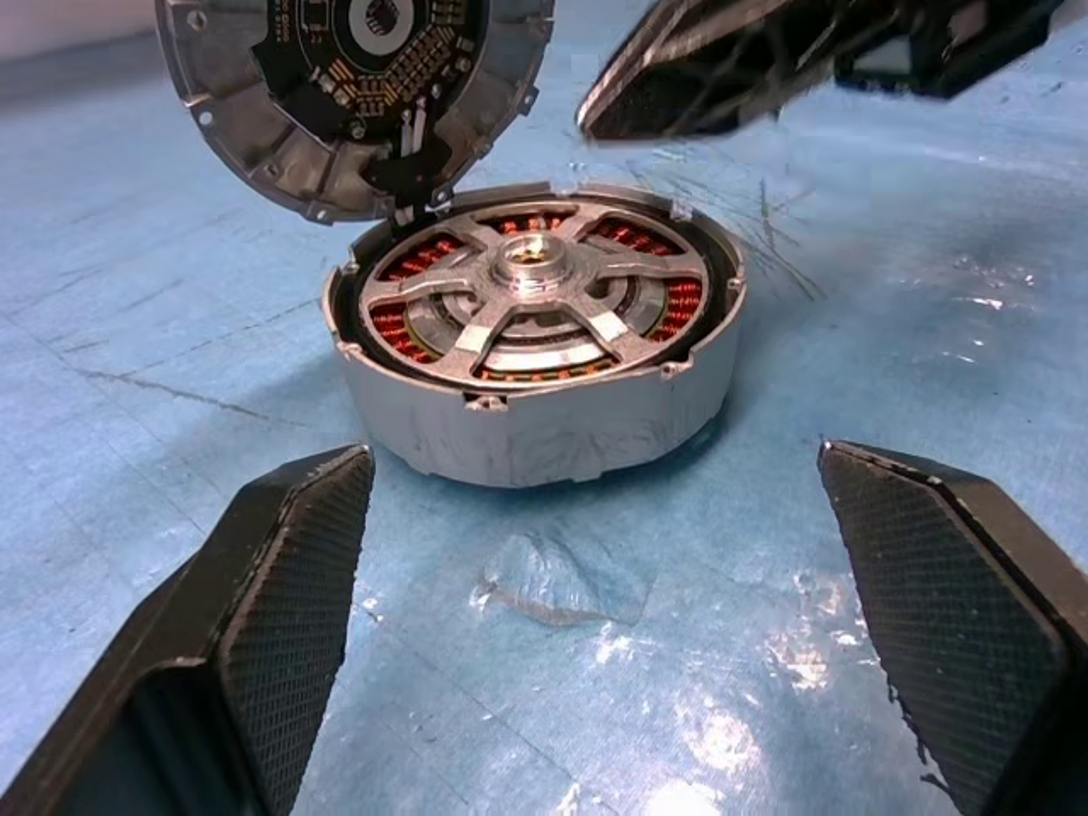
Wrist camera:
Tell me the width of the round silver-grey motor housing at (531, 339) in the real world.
81 millimeters
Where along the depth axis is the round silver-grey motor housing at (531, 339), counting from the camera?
143 millimeters
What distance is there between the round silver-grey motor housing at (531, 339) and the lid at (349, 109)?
69 millimeters
